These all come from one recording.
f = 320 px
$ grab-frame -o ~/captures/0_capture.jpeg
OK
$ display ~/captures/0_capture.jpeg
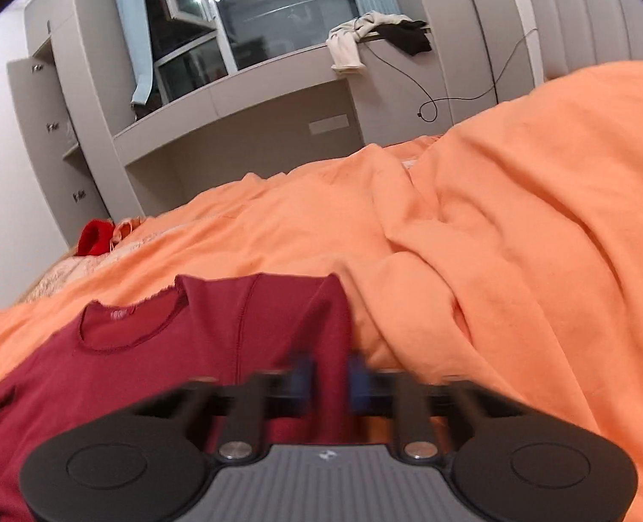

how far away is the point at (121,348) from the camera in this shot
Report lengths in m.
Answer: 0.25
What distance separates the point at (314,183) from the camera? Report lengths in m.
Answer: 0.44
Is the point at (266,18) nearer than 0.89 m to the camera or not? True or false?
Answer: False.
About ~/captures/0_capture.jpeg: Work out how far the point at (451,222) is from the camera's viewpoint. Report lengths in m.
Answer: 0.24
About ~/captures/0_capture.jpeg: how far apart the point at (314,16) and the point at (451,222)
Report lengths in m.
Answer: 2.35
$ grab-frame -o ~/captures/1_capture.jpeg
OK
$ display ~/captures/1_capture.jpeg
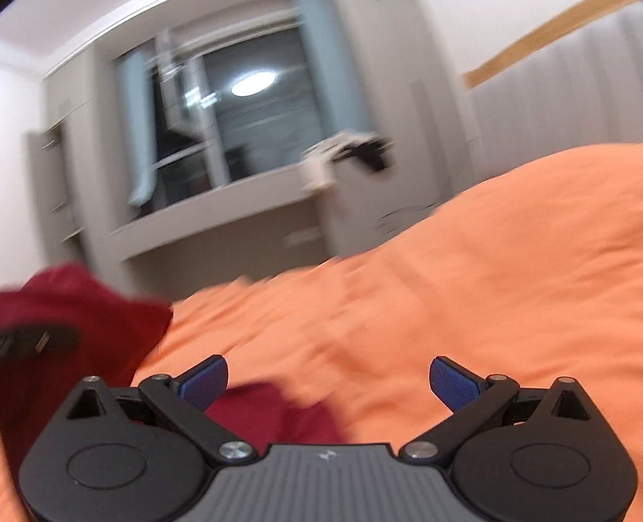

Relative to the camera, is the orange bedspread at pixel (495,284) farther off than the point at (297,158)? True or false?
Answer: False.
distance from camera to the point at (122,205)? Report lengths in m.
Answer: 1.91
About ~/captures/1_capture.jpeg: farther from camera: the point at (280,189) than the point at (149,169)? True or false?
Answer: False.
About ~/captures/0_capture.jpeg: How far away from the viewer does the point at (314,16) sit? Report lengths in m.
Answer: 1.79
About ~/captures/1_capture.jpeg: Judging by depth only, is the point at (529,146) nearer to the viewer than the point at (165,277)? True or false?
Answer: True.
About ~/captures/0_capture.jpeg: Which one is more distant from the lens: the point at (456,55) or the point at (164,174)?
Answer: point at (164,174)
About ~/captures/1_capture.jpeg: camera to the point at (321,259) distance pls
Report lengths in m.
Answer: 2.35
